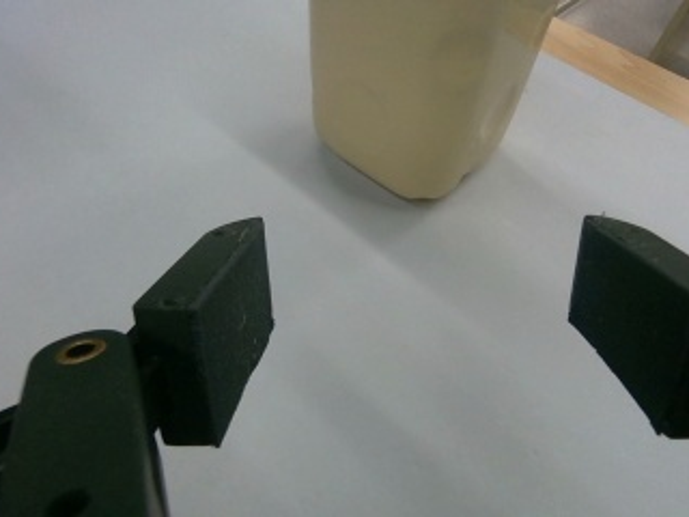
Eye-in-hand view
Q1. Could you check which is nearer to the camera, the spot at pixel 225,201 or the spot at pixel 169,339?
A1. the spot at pixel 169,339

Q2. What's the straight distance from the spot at pixel 169,339 over to the spot at pixel 352,244?
A2. 145 millimeters

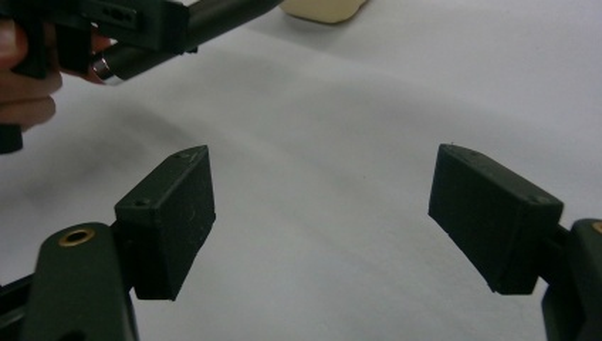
Q3. Could you check which is nearer to the camera, the spot at pixel 112,125 or the spot at pixel 430,158?
A3. the spot at pixel 430,158

Q4. What's the straight distance from the spot at pixel 112,125 over to the spot at pixel 494,266?
A4. 299 millimeters

